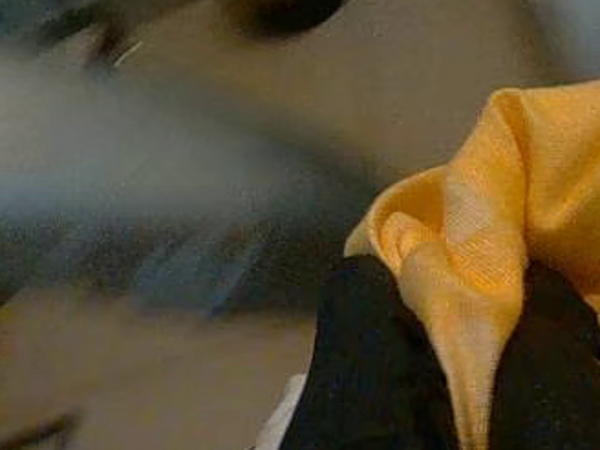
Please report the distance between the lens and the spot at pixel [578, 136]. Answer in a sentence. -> The spot at pixel [578, 136] appears at a camera distance of 0.078 m.
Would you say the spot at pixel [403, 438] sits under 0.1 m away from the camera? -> yes
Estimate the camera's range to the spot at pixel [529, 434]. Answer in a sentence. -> The depth of the spot at pixel [529, 434] is 0.058 m.
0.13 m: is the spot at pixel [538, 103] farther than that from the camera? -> no
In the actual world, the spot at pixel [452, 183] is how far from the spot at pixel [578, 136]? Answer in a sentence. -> The segment joining the spot at pixel [452, 183] and the spot at pixel [578, 136] has a length of 0.015 m.
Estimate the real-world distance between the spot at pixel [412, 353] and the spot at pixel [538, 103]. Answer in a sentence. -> The distance from the spot at pixel [412, 353] to the spot at pixel [538, 103] is 0.035 m.
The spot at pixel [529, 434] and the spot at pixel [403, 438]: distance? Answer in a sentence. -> The Euclidean distance from the spot at pixel [529, 434] to the spot at pixel [403, 438] measures 0.010 m.
